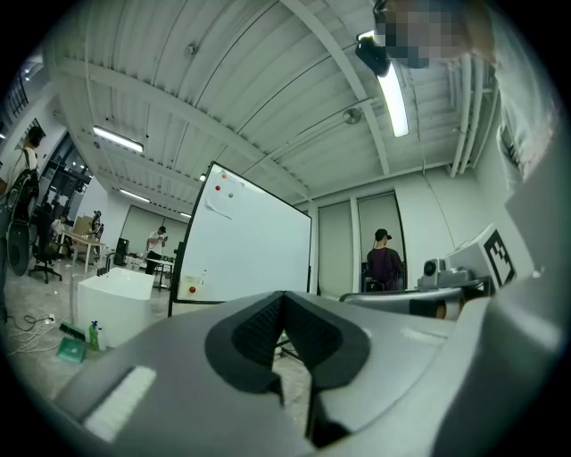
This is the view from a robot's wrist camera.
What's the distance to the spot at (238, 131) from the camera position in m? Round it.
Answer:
1.7
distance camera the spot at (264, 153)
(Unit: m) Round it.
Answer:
2.1
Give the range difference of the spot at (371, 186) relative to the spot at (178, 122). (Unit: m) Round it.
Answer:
0.8
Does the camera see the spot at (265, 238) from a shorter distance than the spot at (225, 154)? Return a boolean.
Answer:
True
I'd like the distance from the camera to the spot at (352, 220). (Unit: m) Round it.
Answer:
2.3
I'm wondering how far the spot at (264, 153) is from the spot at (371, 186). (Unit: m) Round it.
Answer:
2.0
